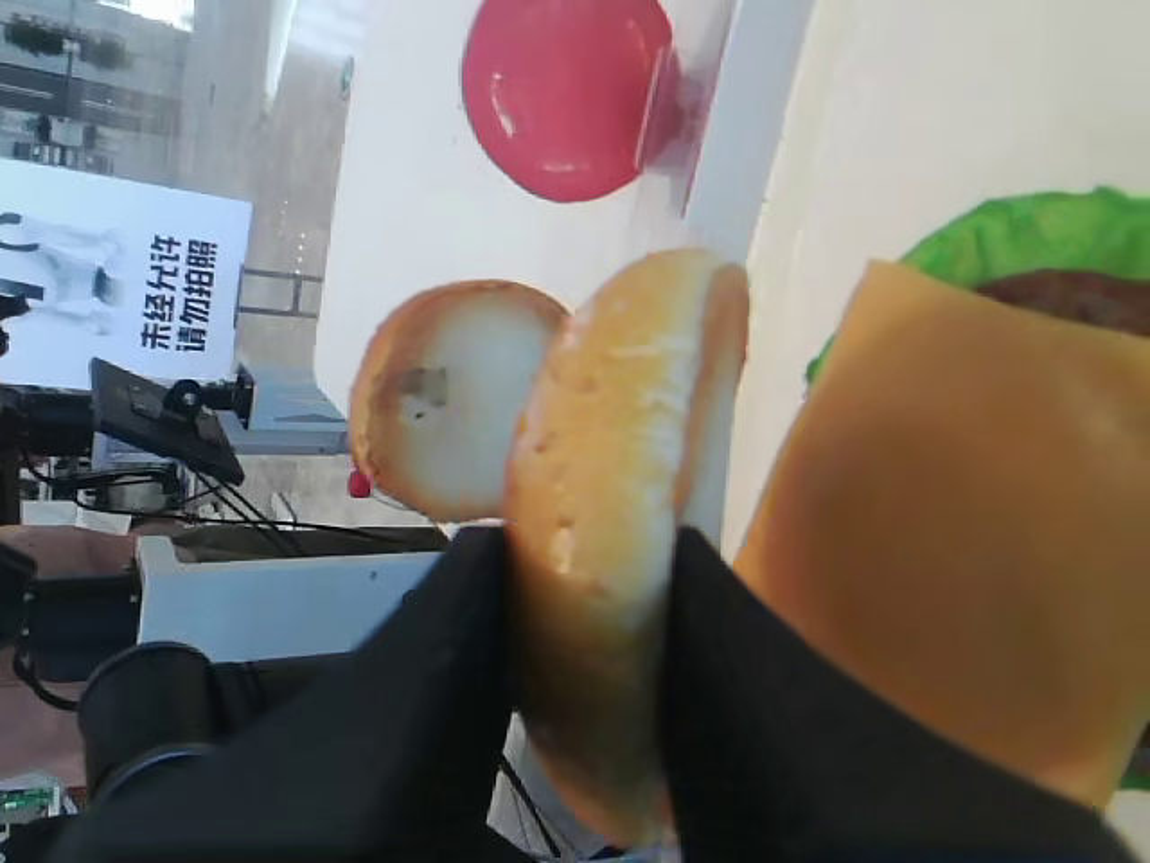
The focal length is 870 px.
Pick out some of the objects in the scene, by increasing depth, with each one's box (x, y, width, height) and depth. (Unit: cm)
1. bread bun half: [505, 250, 244, 597]; 10.5 cm
2. brown burger patty: [978, 270, 172, 66]; 15.6 cm
3. green lettuce: [902, 187, 248, 102]; 17.1 cm
4. red plastic bowl: [462, 0, 215, 203]; 29.3 cm
5. bread bun half: [349, 280, 219, 241]; 31.4 cm
6. white paper sign: [0, 160, 252, 230]; 240.1 cm

